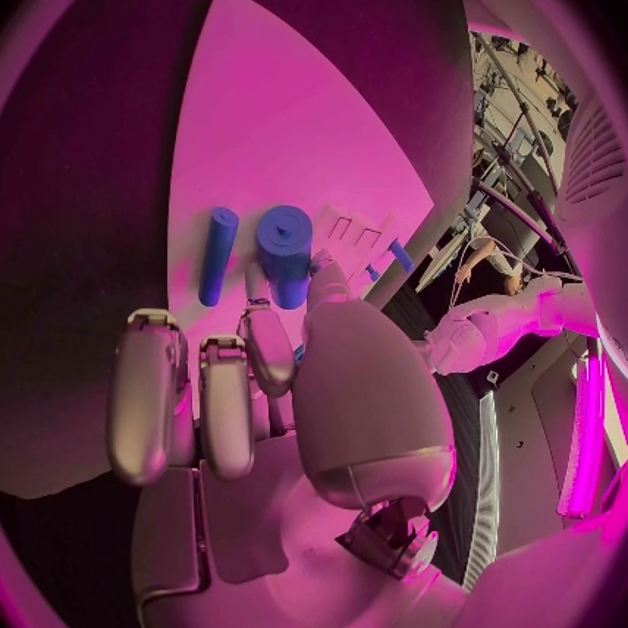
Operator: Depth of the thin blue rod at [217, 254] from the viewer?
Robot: About 0.093 m
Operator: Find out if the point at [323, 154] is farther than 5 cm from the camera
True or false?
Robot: True
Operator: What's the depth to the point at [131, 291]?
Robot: About 0.083 m
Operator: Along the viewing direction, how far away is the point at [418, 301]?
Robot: About 2.234 m
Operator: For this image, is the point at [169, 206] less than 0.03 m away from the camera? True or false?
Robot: False
